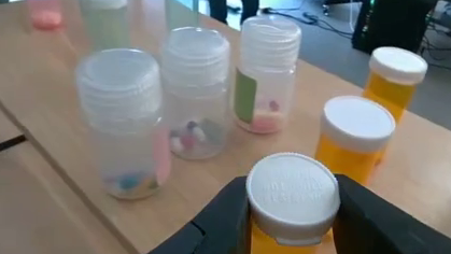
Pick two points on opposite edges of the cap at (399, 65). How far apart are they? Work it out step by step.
Real size ≈ 2.5 cm
Edge pixels: (370, 57), (424, 73)
Size in pixels = √((424 - 370)² + (73 - 57)²) = 56 px
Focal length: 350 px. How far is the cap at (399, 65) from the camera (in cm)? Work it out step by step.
Depth = focal length × real size / size in pixels = 350 × 2.5 / 56 = 15.6 cm
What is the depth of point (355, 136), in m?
0.117
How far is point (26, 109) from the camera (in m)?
0.203
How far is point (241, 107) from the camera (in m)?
0.203
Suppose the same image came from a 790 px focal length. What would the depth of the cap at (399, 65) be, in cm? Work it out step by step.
Depth = focal length × real size / size in pixels = 790 × 2.5 / 56 = 35.3 cm
